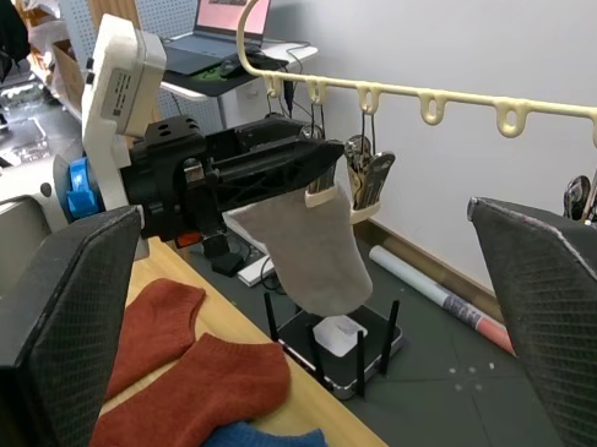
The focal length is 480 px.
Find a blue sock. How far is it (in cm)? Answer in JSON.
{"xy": [239, 442], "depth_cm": 34.9}
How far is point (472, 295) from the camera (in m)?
1.191
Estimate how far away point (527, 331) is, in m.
0.084
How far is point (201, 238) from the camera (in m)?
0.250
